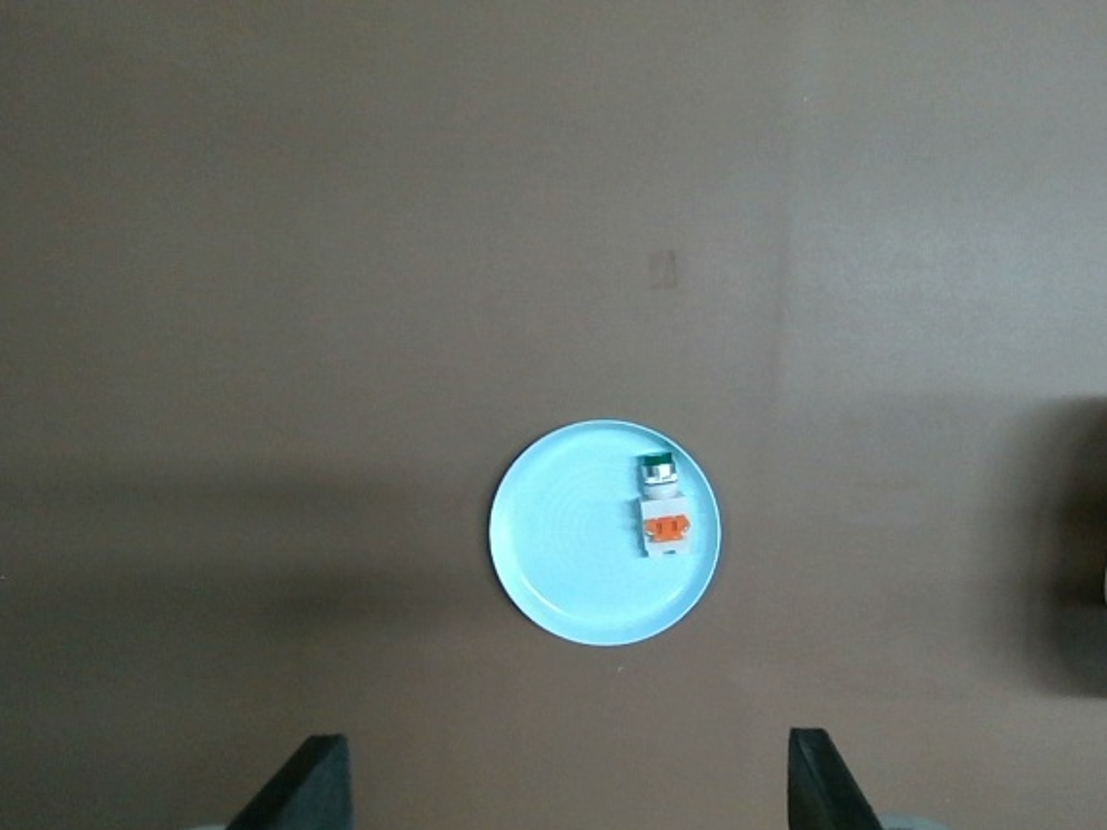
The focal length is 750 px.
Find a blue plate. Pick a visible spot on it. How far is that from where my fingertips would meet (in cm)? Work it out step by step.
Where the fingertips would meet: pixel (573, 749), depth ≈ 16.4 cm
Blue plate: pixel (572, 564), depth ≈ 61.4 cm
Ahead = object depth - fingertip depth = 61.4 - 16.4 = 45.0 cm
Right of the fingertips ≈ -2.9 cm
Down from the fingertips ≈ 1.7 cm
Distance = √(ahead² + right² + down²) = √(45.0² + (-2.9)² + 1.7²) = 45.1 cm
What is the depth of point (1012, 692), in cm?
63.1
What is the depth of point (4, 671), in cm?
63.2
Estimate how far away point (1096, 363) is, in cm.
59.3
